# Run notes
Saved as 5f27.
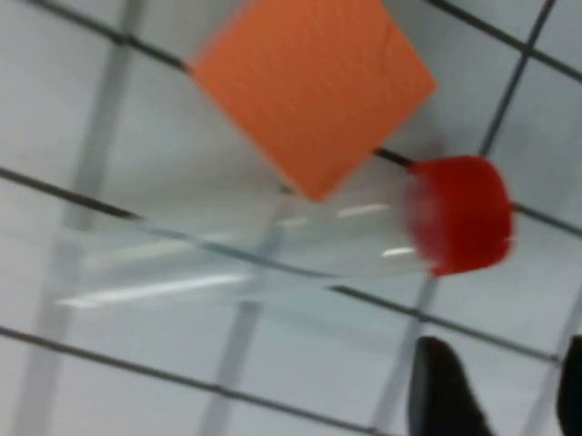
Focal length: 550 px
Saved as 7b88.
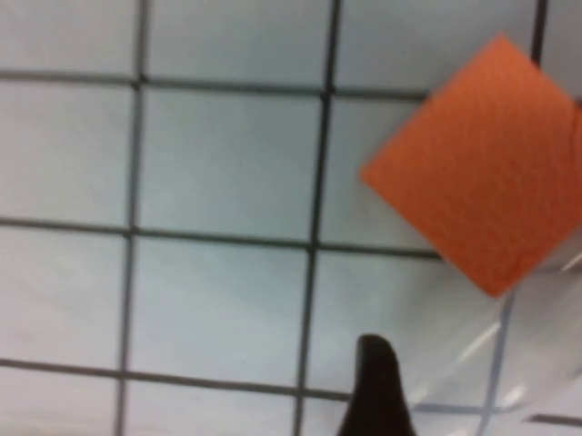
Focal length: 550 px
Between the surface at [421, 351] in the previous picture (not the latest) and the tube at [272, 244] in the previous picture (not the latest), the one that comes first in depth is the surface at [421, 351] in the previous picture (not the latest).
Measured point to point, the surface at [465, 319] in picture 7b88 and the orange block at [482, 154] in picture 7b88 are 40 mm apart.
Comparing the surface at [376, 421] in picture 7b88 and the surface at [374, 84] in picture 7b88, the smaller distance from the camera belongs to the surface at [376, 421] in picture 7b88.
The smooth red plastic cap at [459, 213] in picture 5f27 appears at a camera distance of 150 mm.
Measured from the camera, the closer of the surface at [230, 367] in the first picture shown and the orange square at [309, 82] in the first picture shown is the orange square at [309, 82] in the first picture shown.
